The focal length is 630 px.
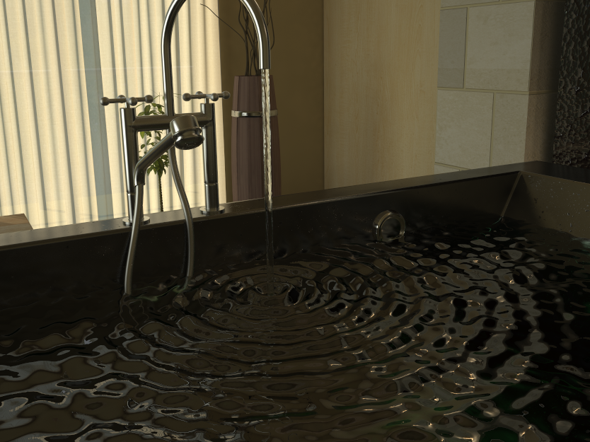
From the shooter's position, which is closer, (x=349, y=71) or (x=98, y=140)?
(x=98, y=140)

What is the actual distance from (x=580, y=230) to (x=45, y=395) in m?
1.23

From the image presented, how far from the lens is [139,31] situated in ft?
10.6

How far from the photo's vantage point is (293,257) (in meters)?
1.39

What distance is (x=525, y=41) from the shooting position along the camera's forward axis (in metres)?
2.14

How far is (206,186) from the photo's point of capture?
1.30 meters

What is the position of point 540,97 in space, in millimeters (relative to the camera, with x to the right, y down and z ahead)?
(856, -430, 2195)

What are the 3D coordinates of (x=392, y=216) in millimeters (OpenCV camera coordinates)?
(235, -10, 1507)

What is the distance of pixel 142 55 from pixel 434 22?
1.49 meters

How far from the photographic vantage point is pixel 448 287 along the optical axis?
1.19 meters

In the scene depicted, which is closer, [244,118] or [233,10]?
[244,118]

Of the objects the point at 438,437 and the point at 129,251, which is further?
the point at 129,251

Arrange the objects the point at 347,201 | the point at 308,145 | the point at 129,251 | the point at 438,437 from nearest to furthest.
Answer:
the point at 438,437, the point at 129,251, the point at 347,201, the point at 308,145

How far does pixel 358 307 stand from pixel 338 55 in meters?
2.85

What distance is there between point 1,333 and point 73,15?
8.02 feet

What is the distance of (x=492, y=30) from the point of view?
7.41ft

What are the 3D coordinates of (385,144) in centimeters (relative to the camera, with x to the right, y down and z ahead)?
(50, -42, 343)

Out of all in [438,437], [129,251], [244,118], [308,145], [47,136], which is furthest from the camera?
[308,145]

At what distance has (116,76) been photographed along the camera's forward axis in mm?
3219

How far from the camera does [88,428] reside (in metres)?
0.76

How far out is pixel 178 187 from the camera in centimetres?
125

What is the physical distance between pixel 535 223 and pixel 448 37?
112 cm

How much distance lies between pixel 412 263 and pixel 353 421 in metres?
0.61
